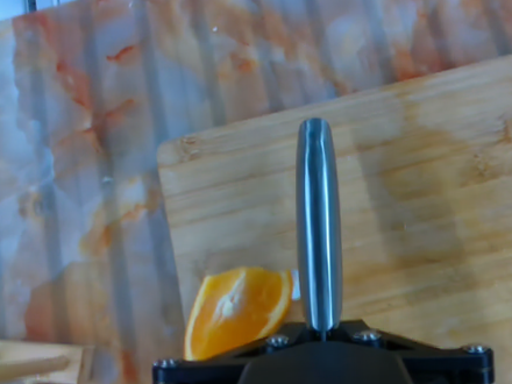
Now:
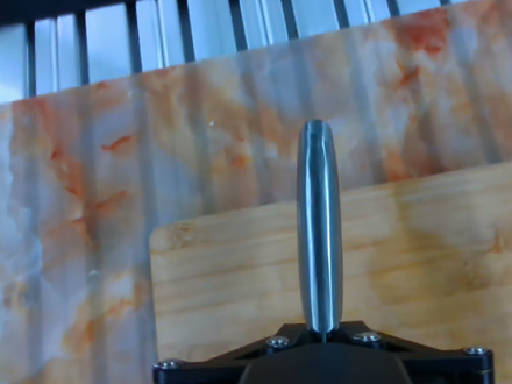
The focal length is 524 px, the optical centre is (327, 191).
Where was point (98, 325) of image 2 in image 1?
[114, 229]
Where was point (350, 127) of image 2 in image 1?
[357, 26]
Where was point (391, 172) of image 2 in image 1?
[400, 70]
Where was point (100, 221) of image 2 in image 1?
[110, 130]
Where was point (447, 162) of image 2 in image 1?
[457, 56]
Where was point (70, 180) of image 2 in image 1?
[76, 92]
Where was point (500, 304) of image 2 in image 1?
out of view
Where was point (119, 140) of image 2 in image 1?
[123, 49]
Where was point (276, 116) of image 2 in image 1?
[280, 19]
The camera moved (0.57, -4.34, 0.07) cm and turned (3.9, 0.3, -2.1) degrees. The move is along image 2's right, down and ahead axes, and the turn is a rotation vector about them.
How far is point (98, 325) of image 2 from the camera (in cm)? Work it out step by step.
Match in image 1: (114, 229)
Lens distortion: small
Corrected for the turn = (114, 229) rotated by (-3.9, -0.3, 2.1) degrees = (107, 257)
Shift in y = 257 - 325 = -68 px
Pixels from centre = 257 - 191 = 66 px
Depth = (focal length * move down - pixels from centre * move ahead) / shift = (524 * (-4.34) - 66 * 0.07) / (-68) = (-2274.16 - 4.62) / (-68) = -2278.78 / (-68) = 33.5 cm
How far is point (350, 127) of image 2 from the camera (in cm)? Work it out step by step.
Match in image 1: (357, 26)
Lens distortion: small
Corrected for the turn = (357, 26) rotated by (-3.9, -0.3, 2.1) degrees = (359, 66)
Shift in y = 66 - 127 = -61 px
Pixels from centre = 66 - 191 = -125 px
Depth = (focal length * move down - pixels from centre * move ahead) / shift = (524 * (-4.34) - (-125) * 0.07) / (-61) = (-2274.16 - (-8.75)) / (-61) = -2265.41 / (-61) = 37.1 cm
